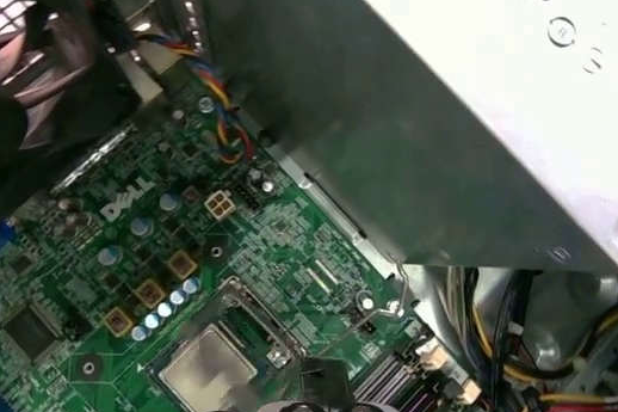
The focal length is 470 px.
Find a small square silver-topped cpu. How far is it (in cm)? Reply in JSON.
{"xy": [208, 369], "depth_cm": 20.6}
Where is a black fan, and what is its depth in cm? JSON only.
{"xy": [10, 106], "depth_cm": 12.2}
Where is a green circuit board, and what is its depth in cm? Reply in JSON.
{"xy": [44, 318], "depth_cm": 20.6}
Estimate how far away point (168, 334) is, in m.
0.21
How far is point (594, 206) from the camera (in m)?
0.09
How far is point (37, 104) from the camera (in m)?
0.14
